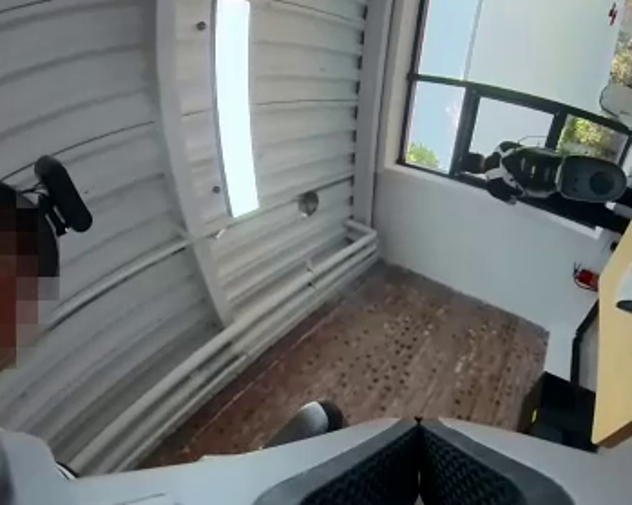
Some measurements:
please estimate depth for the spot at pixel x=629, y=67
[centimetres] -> 98.5
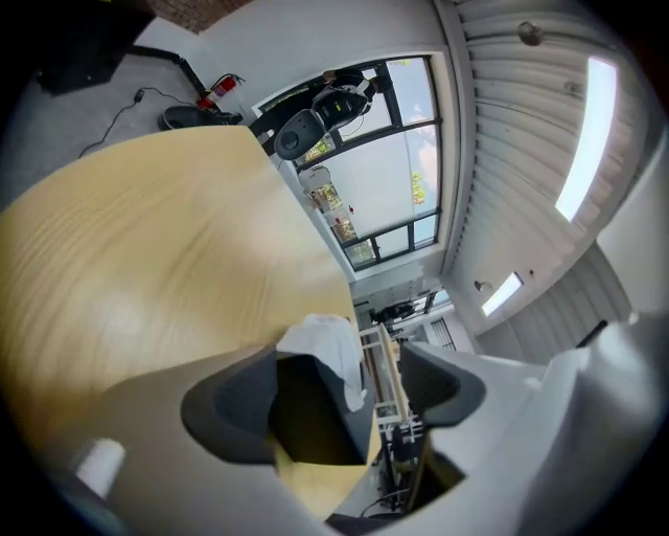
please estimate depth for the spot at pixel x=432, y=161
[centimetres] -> 200.8
